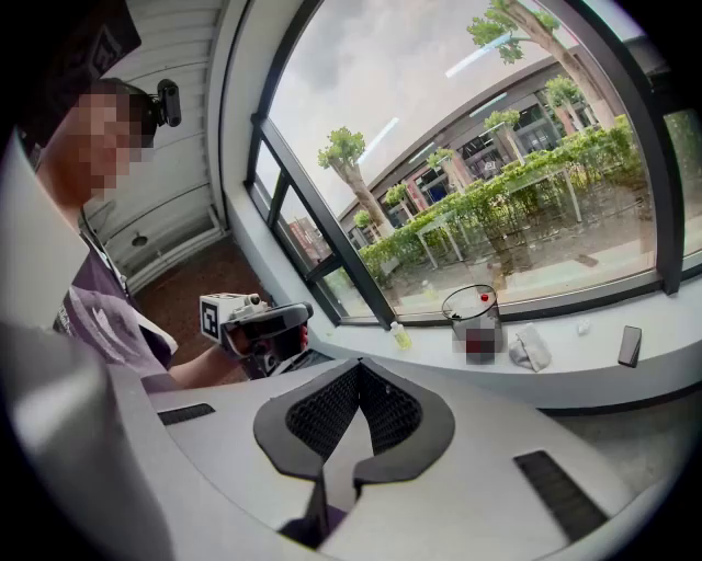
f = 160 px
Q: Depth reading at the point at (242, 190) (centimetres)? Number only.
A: 153.9
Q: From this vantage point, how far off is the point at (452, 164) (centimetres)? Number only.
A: 52.8
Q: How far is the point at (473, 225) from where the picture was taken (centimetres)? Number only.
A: 59.9
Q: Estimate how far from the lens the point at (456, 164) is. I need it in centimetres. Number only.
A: 51.6
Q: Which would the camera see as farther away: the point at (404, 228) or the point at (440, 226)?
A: point at (404, 228)
